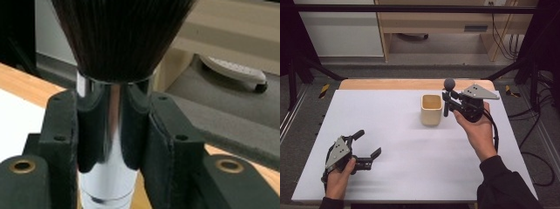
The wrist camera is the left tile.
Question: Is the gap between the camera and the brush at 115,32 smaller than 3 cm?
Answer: No

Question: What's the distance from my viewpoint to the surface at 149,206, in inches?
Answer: The depth is 10.8 in.

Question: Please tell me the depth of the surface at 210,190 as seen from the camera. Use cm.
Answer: Somewhere near 7.1 cm.

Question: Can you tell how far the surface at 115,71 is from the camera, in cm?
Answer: That's 8.1 cm.

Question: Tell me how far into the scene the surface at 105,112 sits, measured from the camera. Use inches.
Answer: Around 3.4 in.

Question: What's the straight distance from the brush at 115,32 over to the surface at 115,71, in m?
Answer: I get 0.011 m.

